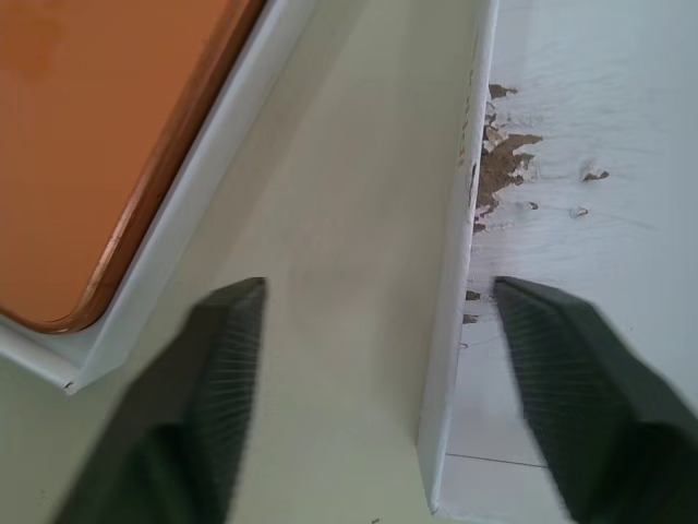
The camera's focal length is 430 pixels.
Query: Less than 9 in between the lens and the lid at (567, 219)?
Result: yes
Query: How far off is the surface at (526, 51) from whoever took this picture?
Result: 4.5 in
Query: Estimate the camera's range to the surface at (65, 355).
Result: 4.1 in
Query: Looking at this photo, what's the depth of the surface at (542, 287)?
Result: 3.6 in
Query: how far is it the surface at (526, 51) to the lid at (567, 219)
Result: 1.8 in
